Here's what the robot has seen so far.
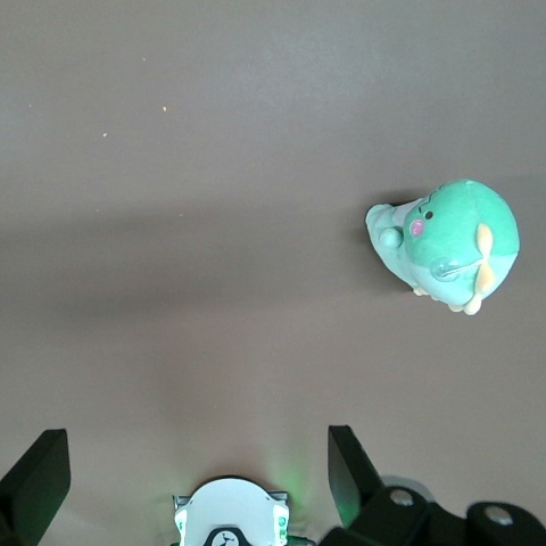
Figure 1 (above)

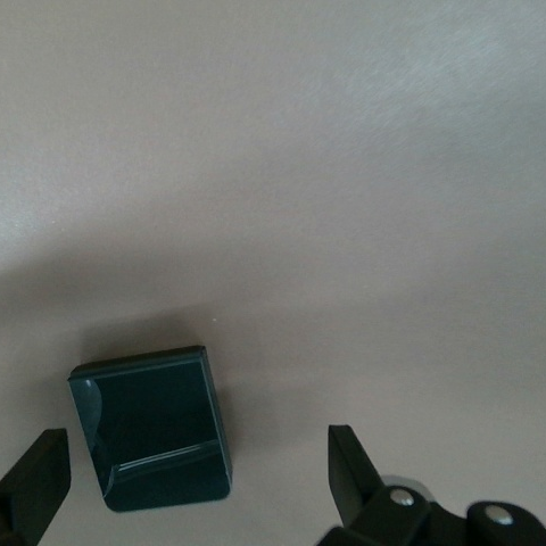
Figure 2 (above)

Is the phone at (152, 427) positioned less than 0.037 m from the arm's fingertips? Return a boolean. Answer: False
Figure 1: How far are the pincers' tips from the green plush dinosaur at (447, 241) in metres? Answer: 0.339
